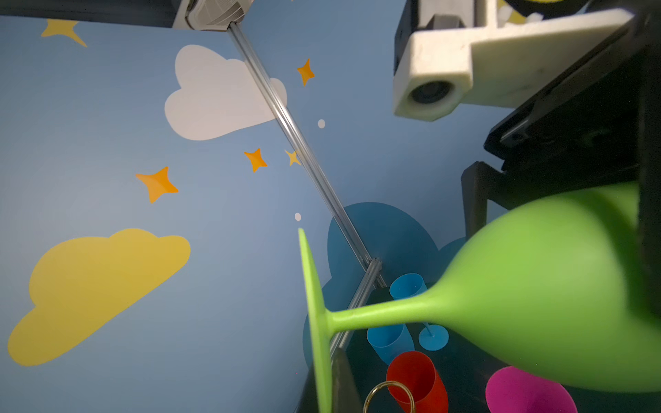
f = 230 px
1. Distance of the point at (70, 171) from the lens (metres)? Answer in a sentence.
The point at (70, 171) is at a depth of 0.374 m.
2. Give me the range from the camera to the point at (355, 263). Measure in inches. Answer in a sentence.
The depth of the point at (355, 263) is 34.7 in.
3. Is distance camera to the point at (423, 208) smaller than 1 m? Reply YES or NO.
YES.
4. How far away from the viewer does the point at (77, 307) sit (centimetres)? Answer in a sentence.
The estimated depth of the point at (77, 307) from the camera is 34.6 cm.
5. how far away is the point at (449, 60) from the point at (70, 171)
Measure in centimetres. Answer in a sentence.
Between the point at (70, 171) and the point at (449, 60), the distance is 53.8 cm.
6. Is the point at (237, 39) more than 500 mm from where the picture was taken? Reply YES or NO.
YES.
